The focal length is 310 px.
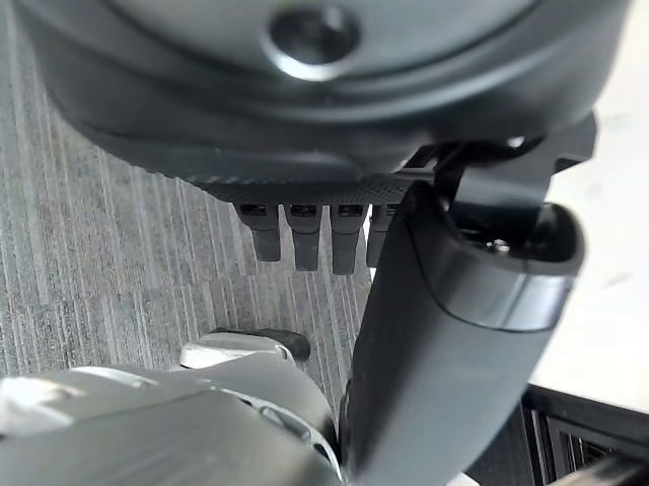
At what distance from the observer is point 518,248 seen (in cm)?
6.4

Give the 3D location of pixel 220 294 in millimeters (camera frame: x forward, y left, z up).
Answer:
(574, 222, -71)

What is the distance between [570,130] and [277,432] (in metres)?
0.106

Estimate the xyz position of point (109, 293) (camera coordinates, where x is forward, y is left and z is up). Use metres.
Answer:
(0.518, 0.388, -0.062)

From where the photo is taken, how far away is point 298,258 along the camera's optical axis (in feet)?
0.596

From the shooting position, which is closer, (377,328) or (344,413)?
(377,328)

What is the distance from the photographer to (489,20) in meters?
0.044

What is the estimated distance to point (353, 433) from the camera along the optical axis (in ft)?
0.304

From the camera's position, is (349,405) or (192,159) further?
(349,405)

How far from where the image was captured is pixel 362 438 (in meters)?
0.088

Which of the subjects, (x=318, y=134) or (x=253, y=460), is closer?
(x=318, y=134)

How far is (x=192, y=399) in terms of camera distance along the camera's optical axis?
0.087m

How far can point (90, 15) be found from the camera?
0.041m

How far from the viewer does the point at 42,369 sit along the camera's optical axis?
1.589 ft

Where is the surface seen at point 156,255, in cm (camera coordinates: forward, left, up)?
(54.3, 32.3, 0.1)

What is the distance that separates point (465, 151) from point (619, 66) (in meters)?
0.270

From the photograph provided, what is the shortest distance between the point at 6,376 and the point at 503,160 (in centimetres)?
71.8

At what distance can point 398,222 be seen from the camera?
6.9 cm

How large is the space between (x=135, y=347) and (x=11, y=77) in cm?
49.3

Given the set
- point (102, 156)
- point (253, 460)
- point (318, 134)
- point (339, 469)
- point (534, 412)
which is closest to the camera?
point (318, 134)

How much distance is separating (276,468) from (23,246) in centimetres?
63.5

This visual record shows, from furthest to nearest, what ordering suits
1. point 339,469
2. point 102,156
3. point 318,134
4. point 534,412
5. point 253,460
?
point 102,156 > point 534,412 > point 339,469 > point 253,460 > point 318,134

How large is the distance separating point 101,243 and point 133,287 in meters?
0.088
